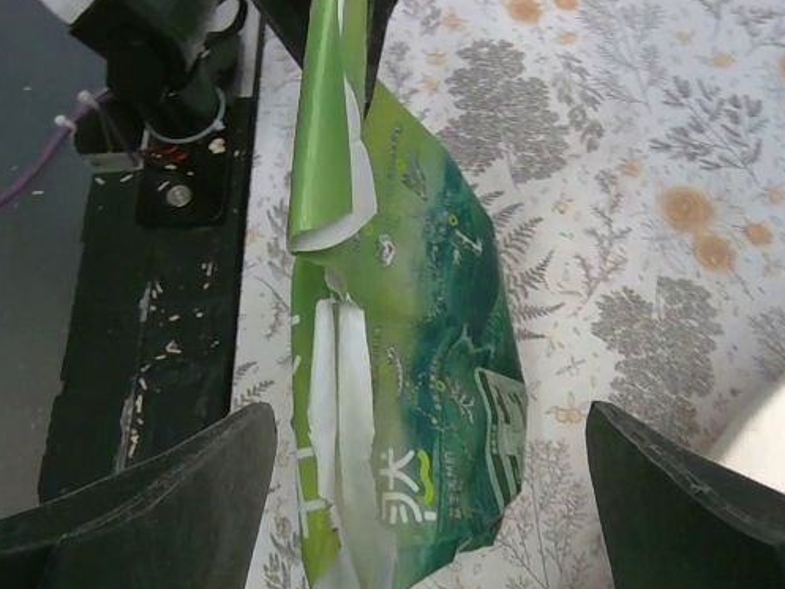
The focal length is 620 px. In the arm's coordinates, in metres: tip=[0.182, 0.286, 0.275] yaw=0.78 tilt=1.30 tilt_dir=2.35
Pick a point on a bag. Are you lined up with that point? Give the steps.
Bag: at (409, 392)
Going straight down, the gripper lands at: (439, 505)
Offset right in the image ≈ -0.012 m
Offset up in the image ≈ 0.042 m
Image right, in the arm's axes = (cos(yaw), sin(yaw)) = (cos(0.78), sin(0.78)) = (0.711, 0.703)
Image up, in the arm's axes = (-sin(yaw), cos(yaw)) = (-0.703, 0.711)
Move = offset right · image right + offset up · image up = -0.012 · (0.711, 0.703) + 0.042 · (-0.703, 0.711) = (-0.038, 0.021) m
Target = tip + move = (0.182, 0.286) + (-0.038, 0.021) = (0.144, 0.307) m
Distance to move = √((-0.038)² + 0.021²) = 0.043 m
Lined up (within 0.02 m)? 0.043 ≥ 0.02, so no
